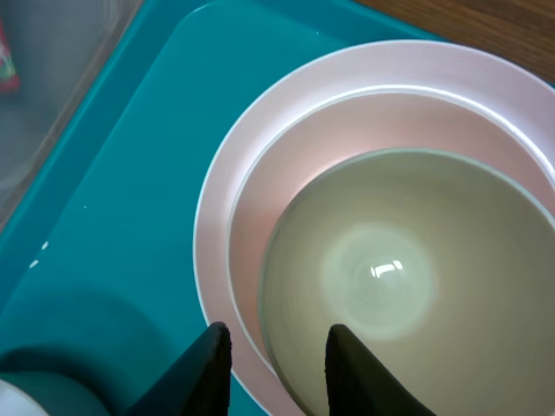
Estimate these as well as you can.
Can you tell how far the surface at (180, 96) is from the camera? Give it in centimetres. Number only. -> 21.2
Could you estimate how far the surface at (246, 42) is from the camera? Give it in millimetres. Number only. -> 211
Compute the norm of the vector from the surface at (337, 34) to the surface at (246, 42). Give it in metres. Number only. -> 0.050
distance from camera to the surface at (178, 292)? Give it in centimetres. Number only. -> 19.5
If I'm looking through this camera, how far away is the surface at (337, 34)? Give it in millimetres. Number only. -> 201
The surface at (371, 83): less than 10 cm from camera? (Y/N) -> N.
